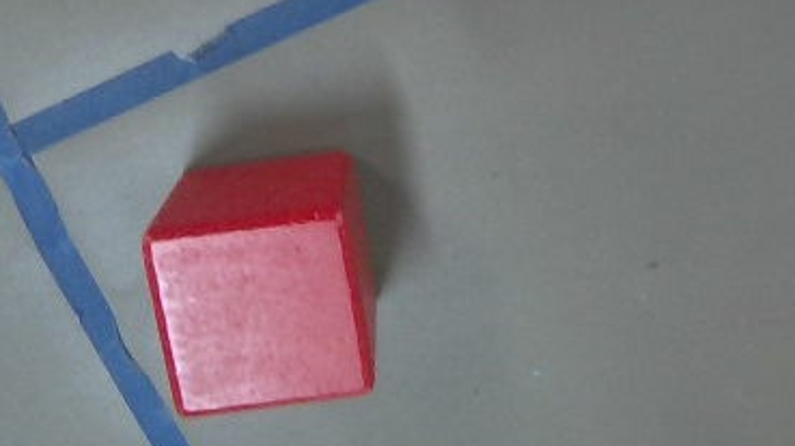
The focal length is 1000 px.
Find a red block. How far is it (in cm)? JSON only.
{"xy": [257, 272], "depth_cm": 23.5}
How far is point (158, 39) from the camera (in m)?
0.27
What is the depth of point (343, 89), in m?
0.27
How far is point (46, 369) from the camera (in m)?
0.29
